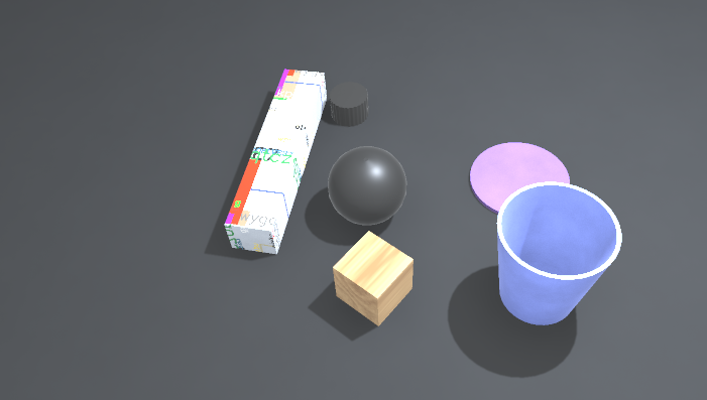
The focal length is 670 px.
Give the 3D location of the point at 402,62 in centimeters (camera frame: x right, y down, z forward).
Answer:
(5.2, -14.4, 71.3)

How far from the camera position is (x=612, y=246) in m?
0.466

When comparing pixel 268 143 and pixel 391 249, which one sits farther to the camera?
pixel 268 143

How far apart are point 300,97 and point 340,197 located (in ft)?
0.451

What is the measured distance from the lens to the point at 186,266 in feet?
1.863

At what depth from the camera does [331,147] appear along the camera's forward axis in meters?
0.644

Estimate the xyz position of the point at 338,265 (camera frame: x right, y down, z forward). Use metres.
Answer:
(-0.012, 0.050, 0.510)

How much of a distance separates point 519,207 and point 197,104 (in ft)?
1.172

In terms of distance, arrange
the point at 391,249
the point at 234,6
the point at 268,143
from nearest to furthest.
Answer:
1. the point at 391,249
2. the point at 268,143
3. the point at 234,6

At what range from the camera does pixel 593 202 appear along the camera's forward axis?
0.485 meters

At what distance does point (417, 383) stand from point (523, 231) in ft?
0.465

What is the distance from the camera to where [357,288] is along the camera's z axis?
1.654 feet

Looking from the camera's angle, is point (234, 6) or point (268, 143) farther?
point (234, 6)

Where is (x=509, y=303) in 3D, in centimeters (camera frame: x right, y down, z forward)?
(11.9, 7.9, 51.7)

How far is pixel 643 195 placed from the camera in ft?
1.940

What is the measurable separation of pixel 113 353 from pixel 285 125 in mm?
246

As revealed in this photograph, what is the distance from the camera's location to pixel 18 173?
0.643 metres

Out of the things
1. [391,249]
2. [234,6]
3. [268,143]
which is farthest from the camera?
[234,6]

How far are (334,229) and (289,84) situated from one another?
6.23 inches

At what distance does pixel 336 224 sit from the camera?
0.588 metres

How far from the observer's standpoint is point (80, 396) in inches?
19.67

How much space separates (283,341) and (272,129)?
19.8 centimetres
